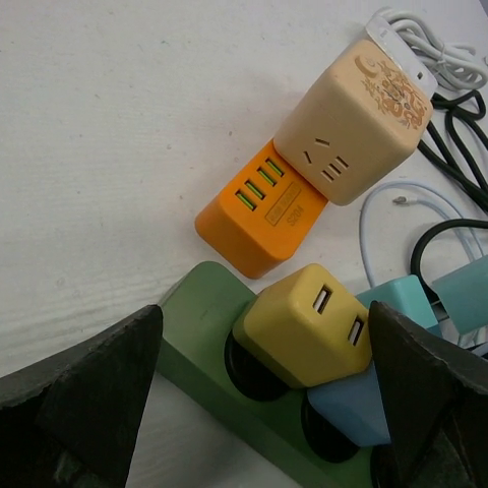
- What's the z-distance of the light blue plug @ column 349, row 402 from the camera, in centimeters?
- 15.3 centimeters
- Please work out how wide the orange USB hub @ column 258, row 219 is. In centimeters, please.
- 6.3 centimeters
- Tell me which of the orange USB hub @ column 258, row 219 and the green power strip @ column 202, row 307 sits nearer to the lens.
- The green power strip
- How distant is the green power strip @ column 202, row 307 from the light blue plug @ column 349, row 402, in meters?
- 0.071 meters
